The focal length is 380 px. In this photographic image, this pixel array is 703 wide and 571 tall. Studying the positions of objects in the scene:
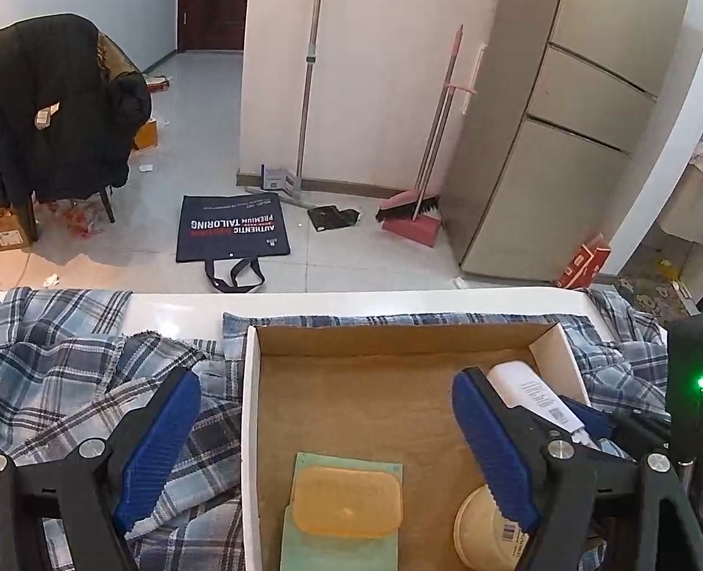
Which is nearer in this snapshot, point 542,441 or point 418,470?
point 542,441

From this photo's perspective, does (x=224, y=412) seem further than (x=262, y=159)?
No

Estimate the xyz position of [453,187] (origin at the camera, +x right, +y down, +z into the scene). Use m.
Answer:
(0.447, -0.420, 1.558)

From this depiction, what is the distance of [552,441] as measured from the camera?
0.257 ft

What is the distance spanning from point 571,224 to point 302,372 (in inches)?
55.64

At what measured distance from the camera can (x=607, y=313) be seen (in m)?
0.378

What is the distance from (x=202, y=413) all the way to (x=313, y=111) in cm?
142.6

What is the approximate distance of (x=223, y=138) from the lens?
6.315 feet

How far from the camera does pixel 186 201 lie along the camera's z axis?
1.481 meters

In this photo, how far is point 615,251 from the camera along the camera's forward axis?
4.955 feet

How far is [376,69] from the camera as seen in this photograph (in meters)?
1.288

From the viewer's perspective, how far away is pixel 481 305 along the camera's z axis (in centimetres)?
35.8

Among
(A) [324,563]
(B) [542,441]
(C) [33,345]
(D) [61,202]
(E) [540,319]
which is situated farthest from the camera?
(D) [61,202]

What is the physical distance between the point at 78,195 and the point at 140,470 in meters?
1.331

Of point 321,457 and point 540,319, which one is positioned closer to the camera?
point 321,457

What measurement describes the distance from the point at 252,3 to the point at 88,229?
3.587 feet

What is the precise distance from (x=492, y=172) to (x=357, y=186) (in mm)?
660

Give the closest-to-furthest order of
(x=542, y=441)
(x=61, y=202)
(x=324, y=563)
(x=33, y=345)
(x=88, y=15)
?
(x=542, y=441), (x=324, y=563), (x=33, y=345), (x=61, y=202), (x=88, y=15)

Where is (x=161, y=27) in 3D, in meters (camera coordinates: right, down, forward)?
(-1.766, -2.432, 2.607)

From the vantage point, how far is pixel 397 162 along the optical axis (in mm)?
1599

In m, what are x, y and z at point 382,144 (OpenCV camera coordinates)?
(0.138, -0.600, 1.530)

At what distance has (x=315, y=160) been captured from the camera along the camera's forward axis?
157.5 cm
